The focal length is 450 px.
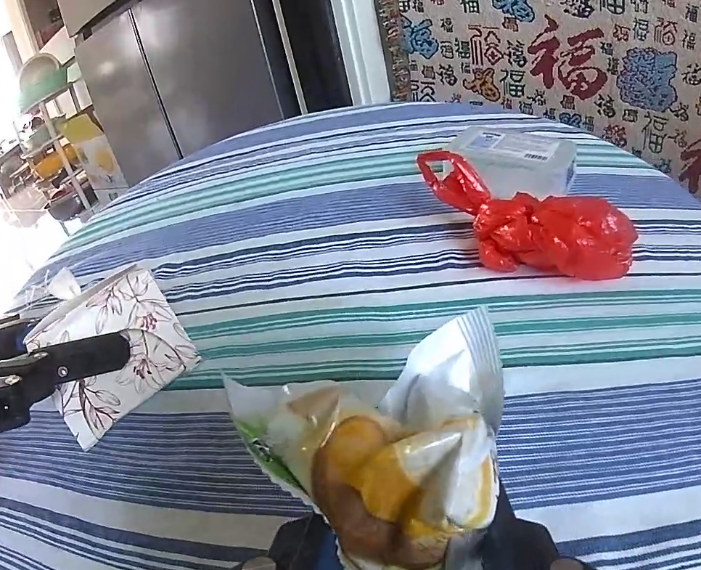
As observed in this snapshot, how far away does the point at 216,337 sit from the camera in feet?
0.826

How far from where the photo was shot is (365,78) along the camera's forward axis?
72.0 centimetres

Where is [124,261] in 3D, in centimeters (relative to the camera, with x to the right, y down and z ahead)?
(-19.5, -2.7, 35.6)

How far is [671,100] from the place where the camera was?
50.4 centimetres

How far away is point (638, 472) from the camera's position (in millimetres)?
140

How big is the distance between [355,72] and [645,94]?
18.16 inches

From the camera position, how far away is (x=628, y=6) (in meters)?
0.458

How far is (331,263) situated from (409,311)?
2.74 inches

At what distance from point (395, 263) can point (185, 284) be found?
146 millimetres

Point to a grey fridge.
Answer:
(165, 9)

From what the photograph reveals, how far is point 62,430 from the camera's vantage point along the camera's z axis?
226mm

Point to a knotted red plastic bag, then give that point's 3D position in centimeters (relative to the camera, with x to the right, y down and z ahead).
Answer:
(550, 234), at (10.6, -3.0, 22.7)

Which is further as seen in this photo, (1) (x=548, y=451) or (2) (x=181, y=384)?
(2) (x=181, y=384)

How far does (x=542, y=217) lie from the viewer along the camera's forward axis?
230 mm

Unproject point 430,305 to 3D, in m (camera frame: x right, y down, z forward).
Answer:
(0.042, 0.011, 0.236)

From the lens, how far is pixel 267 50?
0.764m

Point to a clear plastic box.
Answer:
[514, 154]

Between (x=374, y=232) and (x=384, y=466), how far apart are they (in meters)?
0.225

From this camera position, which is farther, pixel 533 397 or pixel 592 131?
pixel 592 131

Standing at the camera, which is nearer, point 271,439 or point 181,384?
point 271,439
